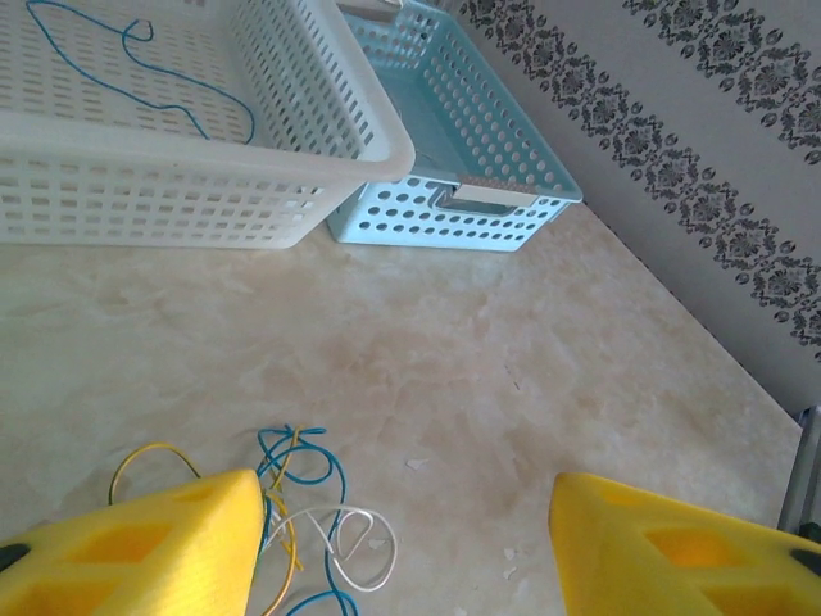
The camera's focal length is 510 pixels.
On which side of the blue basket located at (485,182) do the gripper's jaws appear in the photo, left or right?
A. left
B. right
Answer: A.
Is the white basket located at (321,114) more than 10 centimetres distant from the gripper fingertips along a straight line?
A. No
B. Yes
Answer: B.
